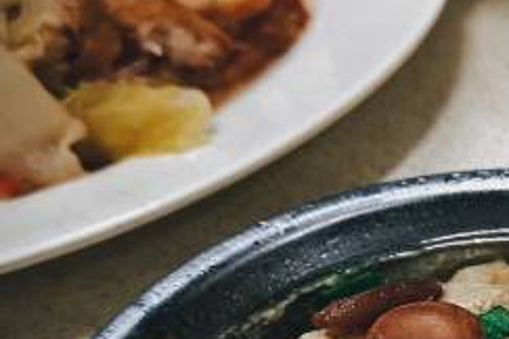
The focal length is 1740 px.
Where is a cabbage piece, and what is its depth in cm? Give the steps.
Location: (141, 118)
Endpoints: (70, 109), (210, 122)
Apparent size = √((210 - 70)² + (122 - 109)²) = 141 px
Real size ≈ 2.5 cm
Distance from the camera = focal length · real size / apparent size = 1740 · 2.5 / 141 = 30.9 cm
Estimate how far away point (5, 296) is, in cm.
29.1
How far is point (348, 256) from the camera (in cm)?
25.5
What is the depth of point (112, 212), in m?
0.280
